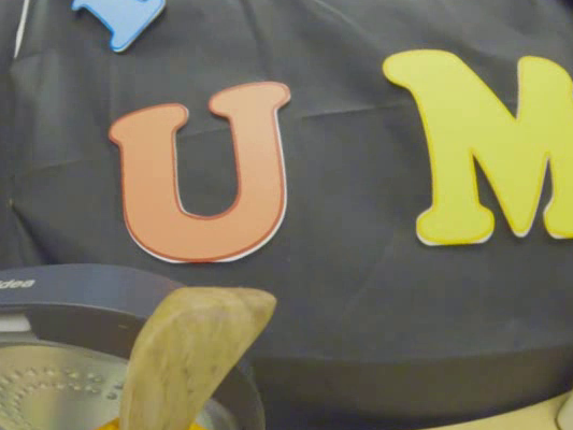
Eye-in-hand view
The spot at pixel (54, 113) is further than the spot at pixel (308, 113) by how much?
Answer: about 12.4 cm
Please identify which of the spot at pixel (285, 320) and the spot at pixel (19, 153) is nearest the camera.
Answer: the spot at pixel (285, 320)
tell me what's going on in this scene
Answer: colorful letter cutouts are spread over a dark, slightly wrinkled covering. in the lower left there's part of a dark round appliance with a shiny metal piece that has small holes, and a light wooden utensil-like piece sticks up in front of it.
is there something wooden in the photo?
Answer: yes, near the bottom
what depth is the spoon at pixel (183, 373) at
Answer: about 8.1 cm
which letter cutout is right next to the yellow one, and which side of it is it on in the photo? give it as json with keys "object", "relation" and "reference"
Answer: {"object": "orange letter u", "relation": "left of", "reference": "yellow letter m"}
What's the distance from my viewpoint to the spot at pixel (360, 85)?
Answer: about 52.1 cm
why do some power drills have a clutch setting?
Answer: it limits the turning force so screws don't get overdriven or stripped.
